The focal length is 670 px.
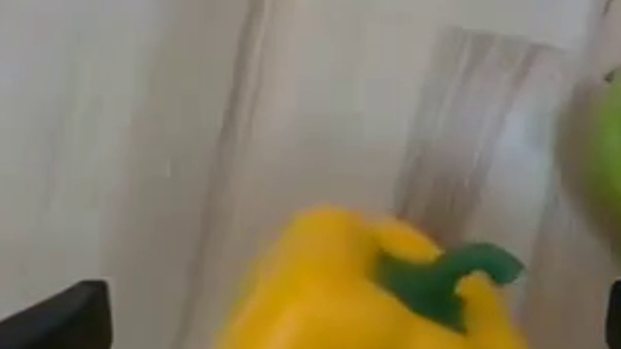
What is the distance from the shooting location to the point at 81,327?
0.093m

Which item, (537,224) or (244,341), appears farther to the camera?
(537,224)

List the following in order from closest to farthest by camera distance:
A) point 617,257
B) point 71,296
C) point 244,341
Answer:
point 71,296 < point 244,341 < point 617,257

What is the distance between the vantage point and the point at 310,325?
5.39 inches

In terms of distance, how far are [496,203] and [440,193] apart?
1.7 centimetres

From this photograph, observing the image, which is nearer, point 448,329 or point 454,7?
point 448,329

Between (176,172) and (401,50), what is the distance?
7.9 centimetres

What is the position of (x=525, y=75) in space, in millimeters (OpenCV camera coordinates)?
(64, -30, 202)

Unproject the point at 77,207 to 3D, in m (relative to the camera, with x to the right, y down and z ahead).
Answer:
(-0.075, 0.011, 0.213)

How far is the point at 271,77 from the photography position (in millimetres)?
208

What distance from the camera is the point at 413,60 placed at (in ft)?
0.672

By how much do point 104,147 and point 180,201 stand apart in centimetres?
3.0

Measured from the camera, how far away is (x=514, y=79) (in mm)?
202

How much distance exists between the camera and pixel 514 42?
0.664 feet

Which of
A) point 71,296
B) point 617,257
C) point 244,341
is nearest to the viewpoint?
point 71,296

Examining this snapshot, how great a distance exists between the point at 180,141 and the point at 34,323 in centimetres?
12.7

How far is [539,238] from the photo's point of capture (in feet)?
0.661

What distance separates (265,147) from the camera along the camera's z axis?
8.20 inches

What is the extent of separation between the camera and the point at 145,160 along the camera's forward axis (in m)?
0.211

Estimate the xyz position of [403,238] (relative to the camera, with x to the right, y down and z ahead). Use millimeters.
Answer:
(23, 16, 168)

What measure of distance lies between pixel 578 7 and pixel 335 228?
0.104 metres

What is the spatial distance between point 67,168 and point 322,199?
8.3 centimetres
